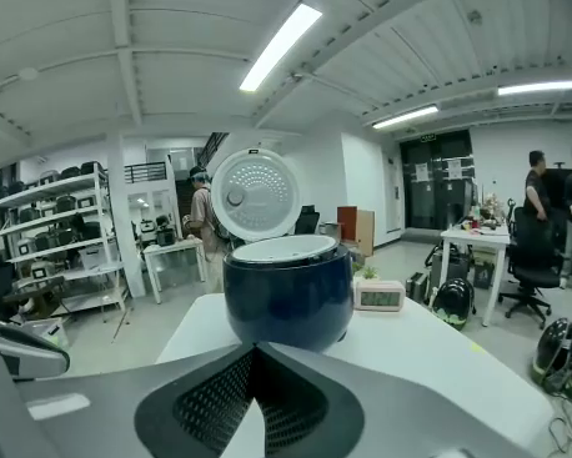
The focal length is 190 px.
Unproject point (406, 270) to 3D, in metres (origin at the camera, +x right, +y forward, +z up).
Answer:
(1.928, 2.758, -0.607)

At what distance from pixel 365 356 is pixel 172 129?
355.6cm

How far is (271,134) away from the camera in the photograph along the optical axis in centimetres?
376.2

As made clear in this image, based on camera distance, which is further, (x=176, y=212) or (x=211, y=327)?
(x=176, y=212)

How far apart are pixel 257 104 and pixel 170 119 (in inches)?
57.35

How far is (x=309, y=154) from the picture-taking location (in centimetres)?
401.9

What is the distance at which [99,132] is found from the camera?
1.919 meters

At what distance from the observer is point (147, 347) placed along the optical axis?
1204mm

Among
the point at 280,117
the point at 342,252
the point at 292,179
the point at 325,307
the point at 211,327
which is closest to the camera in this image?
the point at 325,307

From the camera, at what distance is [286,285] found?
0.940ft

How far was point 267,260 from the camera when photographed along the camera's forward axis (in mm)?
299

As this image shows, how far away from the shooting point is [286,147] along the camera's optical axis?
4564 mm

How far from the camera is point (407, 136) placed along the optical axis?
12.889ft

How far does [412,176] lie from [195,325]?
5.642 meters

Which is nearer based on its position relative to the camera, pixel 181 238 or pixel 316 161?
pixel 181 238

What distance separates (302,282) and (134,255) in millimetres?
3146

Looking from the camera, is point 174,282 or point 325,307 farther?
point 174,282

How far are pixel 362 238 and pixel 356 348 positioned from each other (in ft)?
11.047

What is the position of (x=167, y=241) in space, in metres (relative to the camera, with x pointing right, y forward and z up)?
(-1.572, 2.230, -0.141)

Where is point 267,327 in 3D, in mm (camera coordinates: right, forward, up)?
(-28, 296, -169)

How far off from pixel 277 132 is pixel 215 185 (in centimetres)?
369.1

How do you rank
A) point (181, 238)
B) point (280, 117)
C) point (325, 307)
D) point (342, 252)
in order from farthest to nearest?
point (280, 117) → point (181, 238) → point (342, 252) → point (325, 307)

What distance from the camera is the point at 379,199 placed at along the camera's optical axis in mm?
4047
